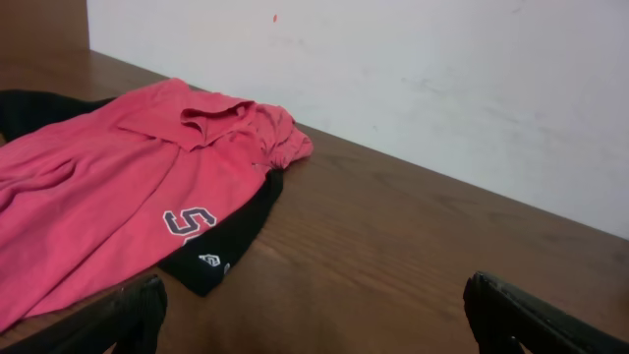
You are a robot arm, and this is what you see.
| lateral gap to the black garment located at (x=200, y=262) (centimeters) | left 10 |
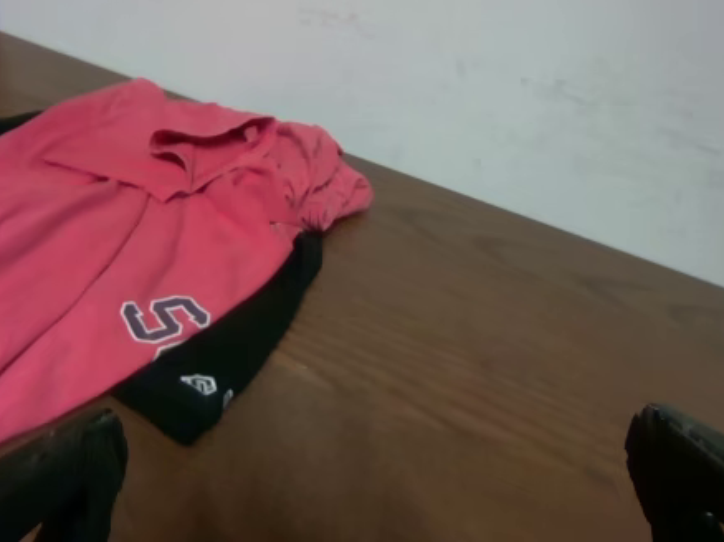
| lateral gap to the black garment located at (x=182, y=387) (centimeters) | left 10 |
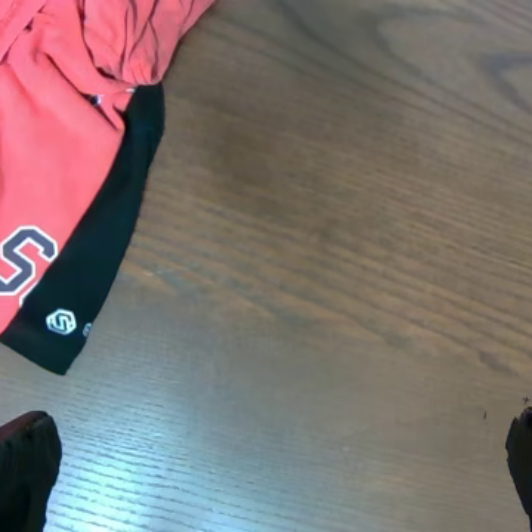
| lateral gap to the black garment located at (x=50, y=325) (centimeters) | left 16 |
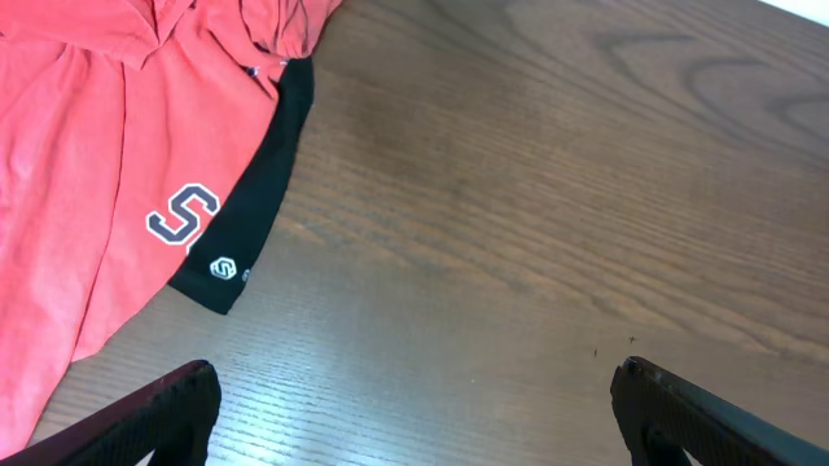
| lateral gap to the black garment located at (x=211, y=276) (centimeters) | left 16 |
